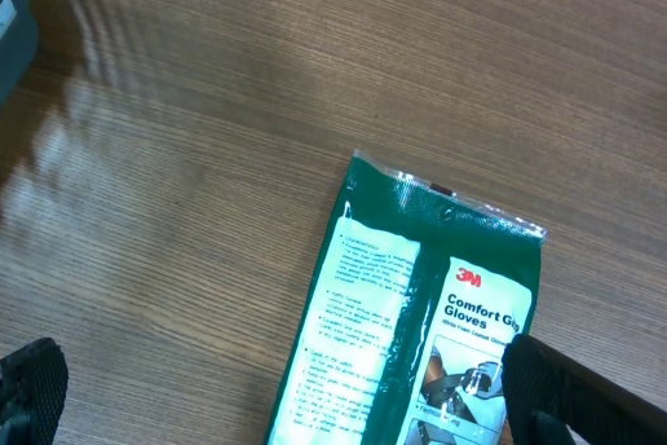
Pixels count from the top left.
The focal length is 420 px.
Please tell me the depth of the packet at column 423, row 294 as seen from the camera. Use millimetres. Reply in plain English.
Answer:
Roughly 242 millimetres.
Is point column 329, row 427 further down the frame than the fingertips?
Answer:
Yes.
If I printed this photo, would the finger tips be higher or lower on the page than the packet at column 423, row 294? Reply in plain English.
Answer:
The finger tips are lower in the photo.
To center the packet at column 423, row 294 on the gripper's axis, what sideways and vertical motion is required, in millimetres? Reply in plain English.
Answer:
Go 79 millimetres to the right and 76 millimetres down.
